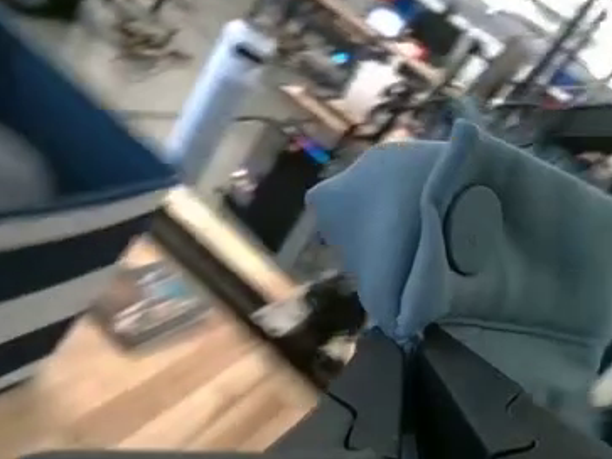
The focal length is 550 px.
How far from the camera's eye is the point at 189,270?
830 millimetres

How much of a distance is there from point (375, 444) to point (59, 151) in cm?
53.6

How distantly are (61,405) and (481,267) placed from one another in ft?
1.765

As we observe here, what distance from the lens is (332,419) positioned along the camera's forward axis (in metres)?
0.067

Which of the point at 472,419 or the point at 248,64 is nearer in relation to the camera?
the point at 472,419

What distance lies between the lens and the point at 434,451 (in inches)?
3.07

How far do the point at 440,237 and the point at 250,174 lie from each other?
2805 millimetres

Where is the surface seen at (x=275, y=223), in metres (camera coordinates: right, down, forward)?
(-0.146, -0.026, 2.770)

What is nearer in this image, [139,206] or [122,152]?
[139,206]

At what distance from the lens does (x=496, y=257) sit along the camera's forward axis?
113 millimetres

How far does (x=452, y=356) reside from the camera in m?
0.086

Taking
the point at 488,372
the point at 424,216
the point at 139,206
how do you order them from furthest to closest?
the point at 139,206, the point at 424,216, the point at 488,372

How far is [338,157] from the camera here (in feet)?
7.674

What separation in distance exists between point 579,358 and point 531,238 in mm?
35

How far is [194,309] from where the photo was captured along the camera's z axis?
754 mm

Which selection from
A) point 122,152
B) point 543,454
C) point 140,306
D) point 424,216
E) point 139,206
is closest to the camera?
point 543,454

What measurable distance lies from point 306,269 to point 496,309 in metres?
2.689

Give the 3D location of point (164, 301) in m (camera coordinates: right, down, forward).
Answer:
(-0.186, 0.096, 0.735)

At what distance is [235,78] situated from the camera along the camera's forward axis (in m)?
1.887

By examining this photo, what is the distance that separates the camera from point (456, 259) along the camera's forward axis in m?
0.107

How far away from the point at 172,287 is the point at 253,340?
5.43 inches

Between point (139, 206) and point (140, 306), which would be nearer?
point (139, 206)

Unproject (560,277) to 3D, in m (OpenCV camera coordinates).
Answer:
(0.058, 0.011, 0.120)
